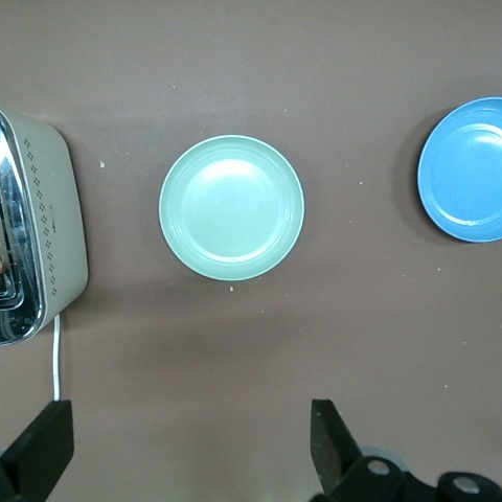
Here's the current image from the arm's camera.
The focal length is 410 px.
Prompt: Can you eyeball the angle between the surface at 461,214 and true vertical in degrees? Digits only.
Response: 85

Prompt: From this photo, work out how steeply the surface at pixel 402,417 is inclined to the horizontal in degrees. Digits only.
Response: 0

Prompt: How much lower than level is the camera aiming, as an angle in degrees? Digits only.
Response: 79

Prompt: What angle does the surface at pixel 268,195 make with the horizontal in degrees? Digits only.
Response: 8

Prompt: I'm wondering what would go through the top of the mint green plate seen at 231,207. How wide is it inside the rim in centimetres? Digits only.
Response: 18

